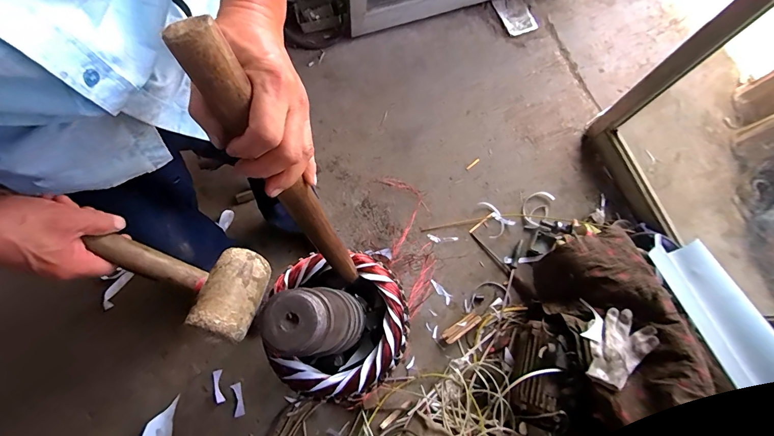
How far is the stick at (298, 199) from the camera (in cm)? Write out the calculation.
Edge pixels: (181, 20), (355, 281)
Actual size ≈ 30.9 cm
Size in pixels = sqrt((355 - 181)^2 + (281 - 20)^2) = 314 px
Focal length ≈ 360 px
Distance = focal length * actual size / size in pixels = 360 * 30.9 / 314 = 35.4 cm
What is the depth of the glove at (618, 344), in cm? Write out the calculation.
Edge pixels: (632, 313), (588, 375)
Actual size ≈ 18.6 cm
Size in pixels = sqrt((632 - 588)^2 + (375 - 313)^2) = 76 px
Distance = focal length * actual size / size in pixels = 360 * 18.6 / 76 = 88.1 cm
